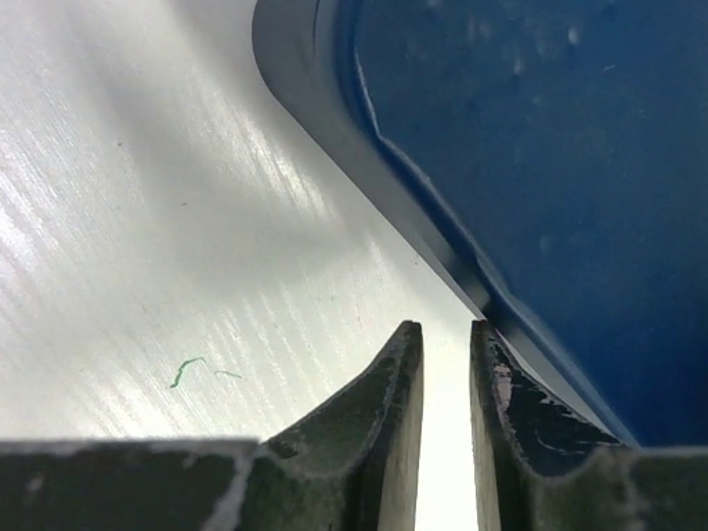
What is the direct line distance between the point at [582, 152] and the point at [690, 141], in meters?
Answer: That's roughly 0.031 m.
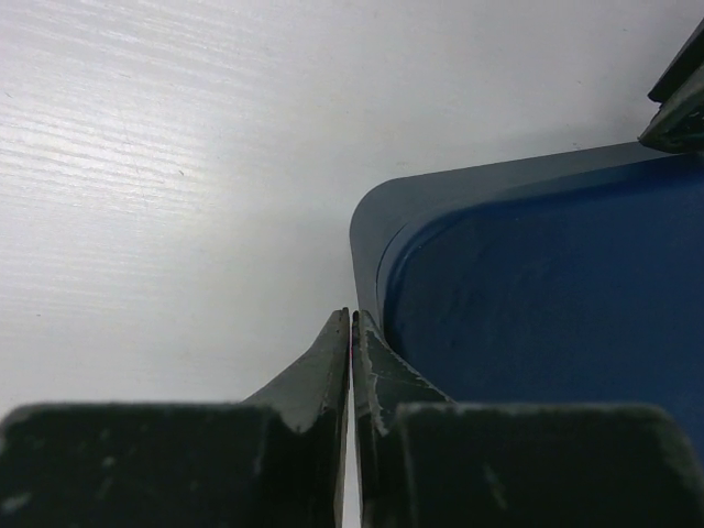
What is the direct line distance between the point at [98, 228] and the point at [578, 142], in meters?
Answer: That's roughly 0.192 m.
